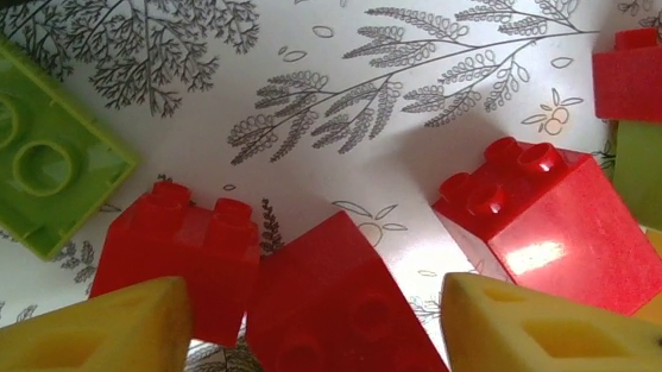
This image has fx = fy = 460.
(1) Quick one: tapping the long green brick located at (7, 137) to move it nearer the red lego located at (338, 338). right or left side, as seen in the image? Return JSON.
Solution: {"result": "left"}
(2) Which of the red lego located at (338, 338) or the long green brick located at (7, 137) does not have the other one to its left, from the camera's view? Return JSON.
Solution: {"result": "the long green brick"}
